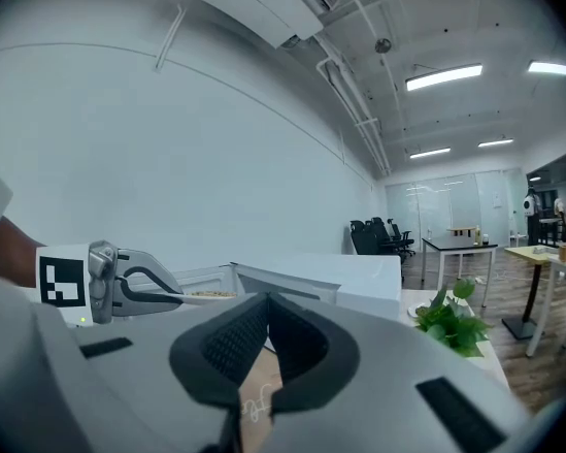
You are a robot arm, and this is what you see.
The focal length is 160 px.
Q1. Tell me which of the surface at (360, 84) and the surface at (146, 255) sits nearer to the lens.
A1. the surface at (146, 255)

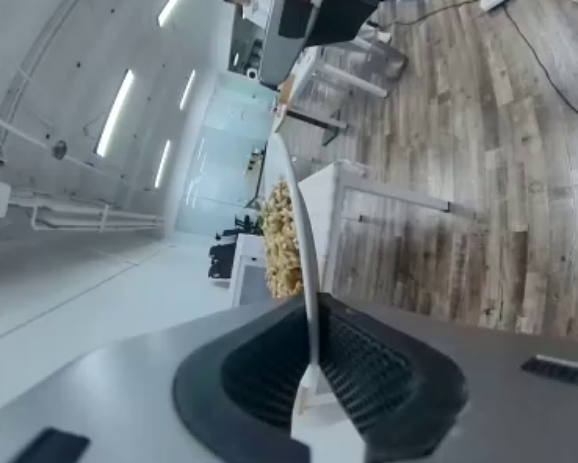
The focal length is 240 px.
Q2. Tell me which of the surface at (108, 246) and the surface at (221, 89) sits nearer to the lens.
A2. the surface at (108, 246)

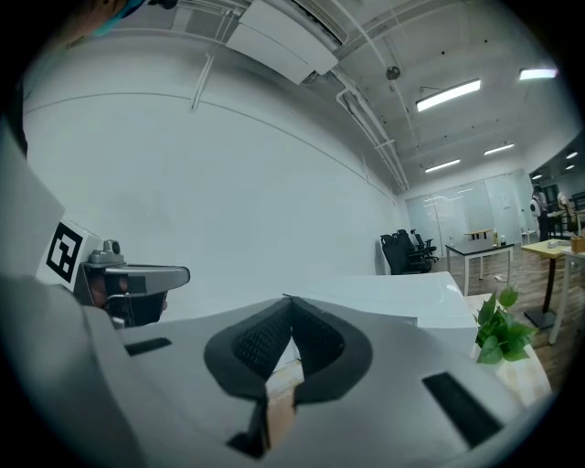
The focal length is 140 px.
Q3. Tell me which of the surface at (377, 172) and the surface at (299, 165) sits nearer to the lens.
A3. the surface at (299, 165)

